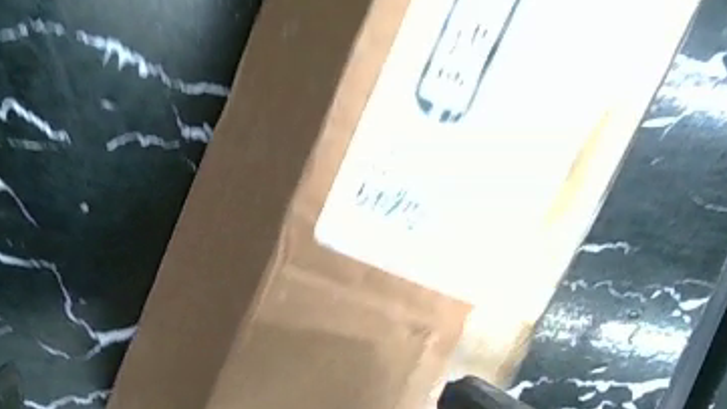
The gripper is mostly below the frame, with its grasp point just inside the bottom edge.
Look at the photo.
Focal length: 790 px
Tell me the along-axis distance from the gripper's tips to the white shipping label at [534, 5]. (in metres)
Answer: Around 0.062 m forward.
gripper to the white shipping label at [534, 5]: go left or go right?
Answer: The white shipping label at [534, 5]? right.
